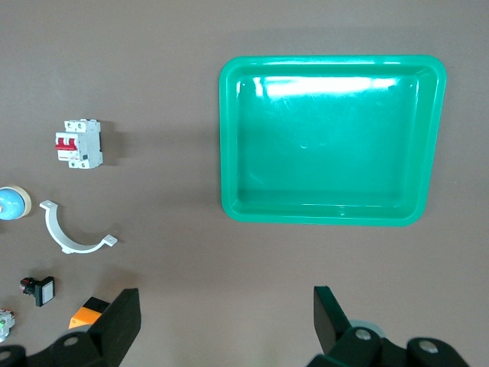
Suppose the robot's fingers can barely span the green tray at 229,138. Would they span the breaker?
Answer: Yes.
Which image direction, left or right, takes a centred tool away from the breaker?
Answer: Right.
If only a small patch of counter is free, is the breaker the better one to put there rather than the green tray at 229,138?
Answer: Yes.
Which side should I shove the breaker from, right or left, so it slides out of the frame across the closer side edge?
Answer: Right.
